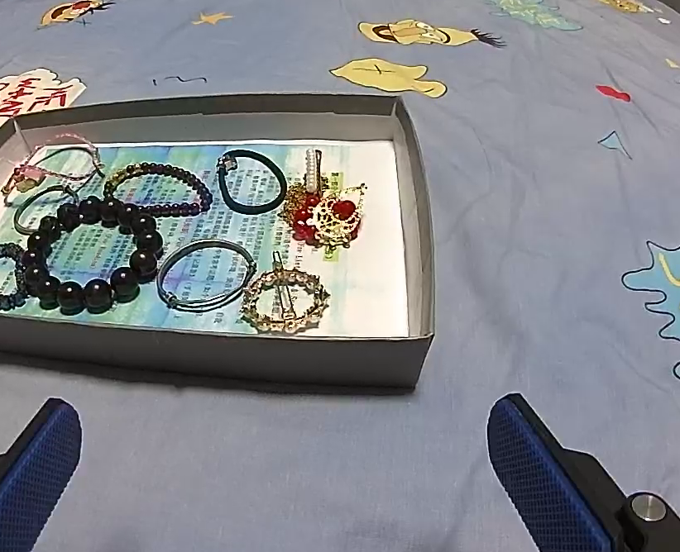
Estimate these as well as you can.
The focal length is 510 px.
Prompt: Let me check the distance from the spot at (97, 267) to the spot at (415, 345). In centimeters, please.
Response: 17.4

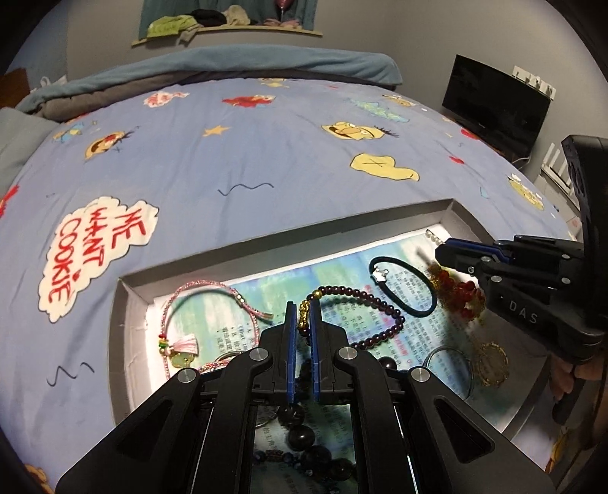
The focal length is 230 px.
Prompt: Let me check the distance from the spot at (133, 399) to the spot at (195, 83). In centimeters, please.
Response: 93.2

